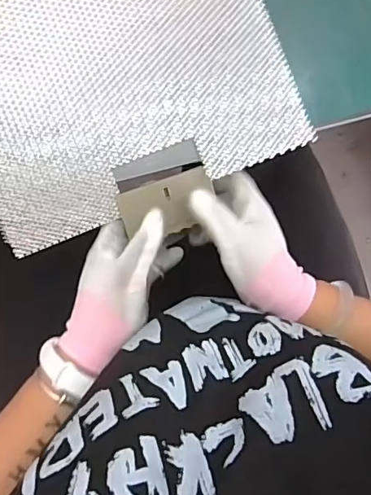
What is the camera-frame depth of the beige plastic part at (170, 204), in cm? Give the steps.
Opposite edges: (121, 218), (213, 186)
True size across the view ≈ 8.4 cm
Size in pixels = sqrt((213 - 121)^2 + (218 - 186)^2) = 97 px
Focal length ≈ 490 px
Depth = focal length * true size / size in pixels = 490 * 8.4 / 97 = 42.4 cm
